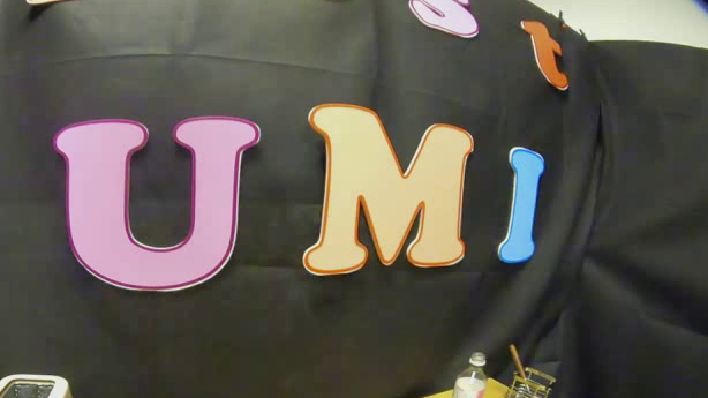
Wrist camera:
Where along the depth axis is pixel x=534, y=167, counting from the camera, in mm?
792 millimetres.
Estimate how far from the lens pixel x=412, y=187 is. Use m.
0.620 metres.
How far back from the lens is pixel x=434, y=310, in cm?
67.6 centimetres.
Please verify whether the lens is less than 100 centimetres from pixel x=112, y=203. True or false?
True.
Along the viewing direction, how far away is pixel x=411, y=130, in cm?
63.3 centimetres.
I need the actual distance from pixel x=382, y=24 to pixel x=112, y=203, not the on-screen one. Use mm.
585 millimetres.
